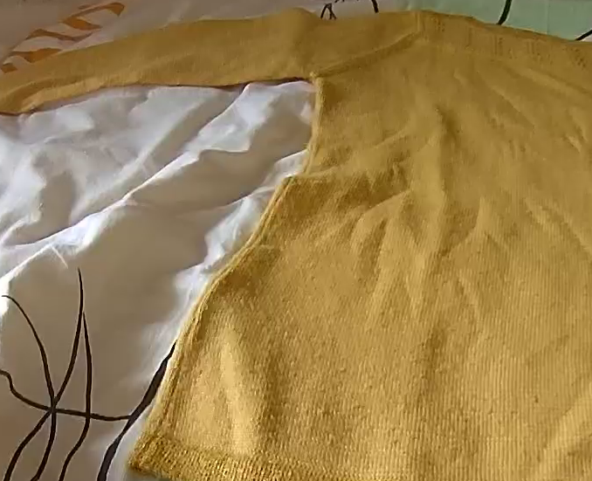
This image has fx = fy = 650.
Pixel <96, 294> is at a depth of 0.274 m.
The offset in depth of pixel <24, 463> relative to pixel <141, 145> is -0.169 m.
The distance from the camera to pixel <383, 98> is 0.406 m.
